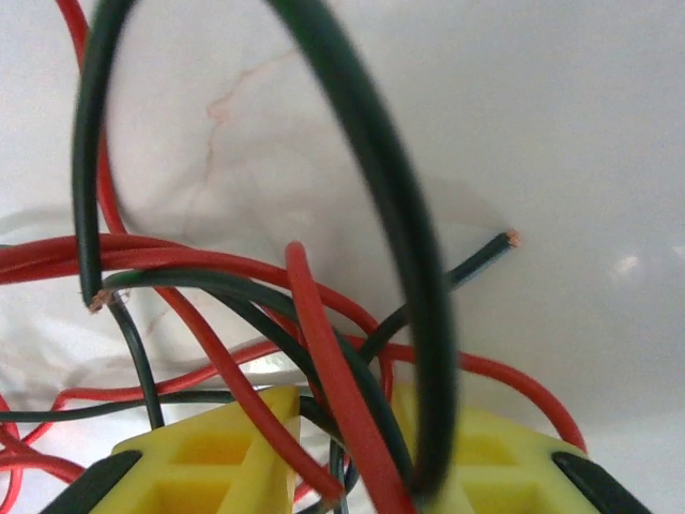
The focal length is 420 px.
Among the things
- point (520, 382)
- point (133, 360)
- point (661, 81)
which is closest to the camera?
point (661, 81)

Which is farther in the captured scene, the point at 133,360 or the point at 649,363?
the point at 133,360

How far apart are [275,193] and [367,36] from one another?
3.3 centimetres

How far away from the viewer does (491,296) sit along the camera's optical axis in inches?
3.20

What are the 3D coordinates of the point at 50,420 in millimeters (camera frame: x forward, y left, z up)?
(127, 88, -50)

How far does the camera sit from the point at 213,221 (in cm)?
9.1

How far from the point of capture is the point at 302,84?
7.5cm

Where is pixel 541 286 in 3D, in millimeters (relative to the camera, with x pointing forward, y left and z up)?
(78, -37, -5)

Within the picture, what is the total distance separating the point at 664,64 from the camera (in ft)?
0.198

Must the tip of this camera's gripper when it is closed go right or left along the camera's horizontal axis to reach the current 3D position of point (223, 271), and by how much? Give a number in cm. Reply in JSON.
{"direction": "left", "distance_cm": 2.4}

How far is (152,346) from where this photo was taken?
0.367 feet

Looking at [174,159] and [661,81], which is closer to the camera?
[661,81]

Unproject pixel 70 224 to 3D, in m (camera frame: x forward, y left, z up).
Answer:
(0.102, 0.066, 0.008)

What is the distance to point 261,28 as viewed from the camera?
73 mm

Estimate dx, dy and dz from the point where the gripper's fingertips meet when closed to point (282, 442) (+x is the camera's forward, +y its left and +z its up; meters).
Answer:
(-0.026, 0.011, 0.004)

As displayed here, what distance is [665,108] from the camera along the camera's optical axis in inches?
2.46

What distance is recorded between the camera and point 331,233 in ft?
0.279

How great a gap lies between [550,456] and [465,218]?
4.1 centimetres

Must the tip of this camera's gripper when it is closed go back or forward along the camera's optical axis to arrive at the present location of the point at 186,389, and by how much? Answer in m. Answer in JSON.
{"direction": "forward", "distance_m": 0.019}

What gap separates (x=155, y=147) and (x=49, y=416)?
0.095m

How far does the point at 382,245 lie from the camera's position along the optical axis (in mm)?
83

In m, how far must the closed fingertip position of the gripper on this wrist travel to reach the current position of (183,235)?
0.053

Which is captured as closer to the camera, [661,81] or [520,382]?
[661,81]

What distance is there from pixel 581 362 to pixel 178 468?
75mm

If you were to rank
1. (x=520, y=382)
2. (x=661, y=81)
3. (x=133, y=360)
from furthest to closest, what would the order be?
1. (x=133, y=360)
2. (x=520, y=382)
3. (x=661, y=81)

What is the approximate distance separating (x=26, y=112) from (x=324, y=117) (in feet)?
0.228

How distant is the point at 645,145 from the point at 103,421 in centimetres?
15.5
